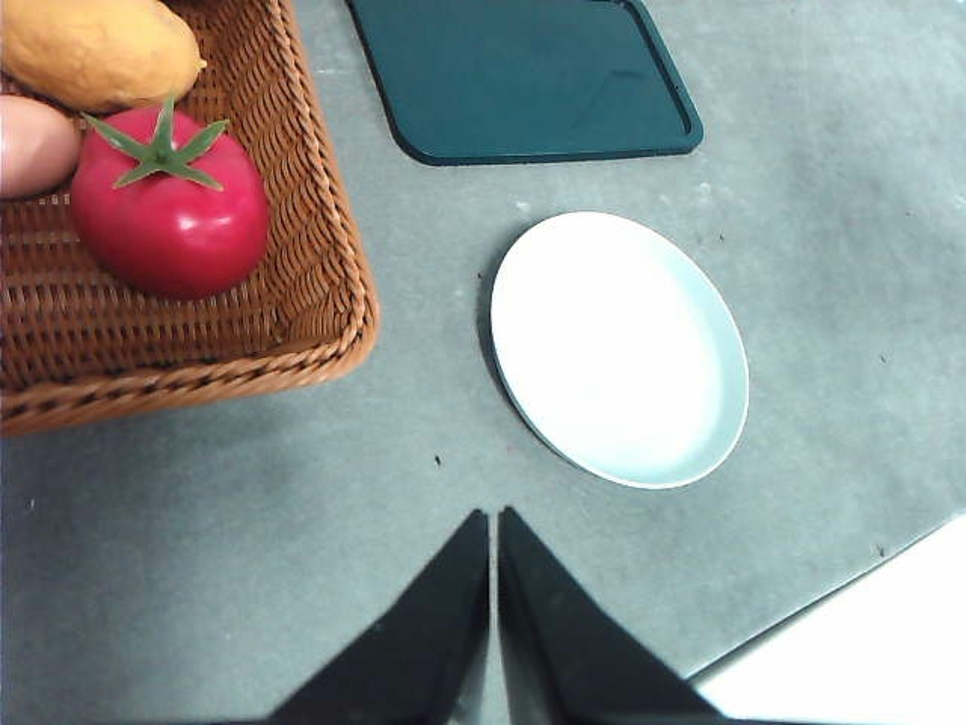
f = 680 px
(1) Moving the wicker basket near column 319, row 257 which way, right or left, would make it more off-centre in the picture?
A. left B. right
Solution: A
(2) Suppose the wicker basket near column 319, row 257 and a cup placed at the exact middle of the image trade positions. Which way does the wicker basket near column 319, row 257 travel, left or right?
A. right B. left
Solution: A
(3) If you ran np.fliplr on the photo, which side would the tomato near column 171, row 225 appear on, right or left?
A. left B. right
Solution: B
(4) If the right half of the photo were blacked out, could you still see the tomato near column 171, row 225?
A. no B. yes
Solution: B
